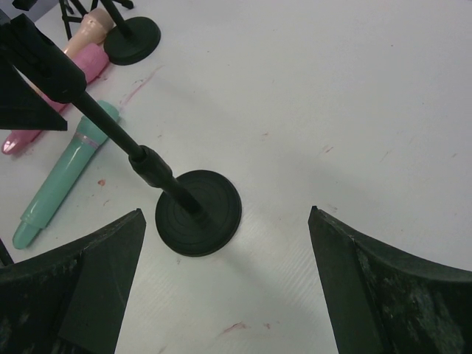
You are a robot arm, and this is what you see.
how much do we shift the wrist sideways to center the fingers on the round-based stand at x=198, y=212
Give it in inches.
Left 1.6in
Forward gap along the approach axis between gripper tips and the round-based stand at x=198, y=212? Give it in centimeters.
11.3cm
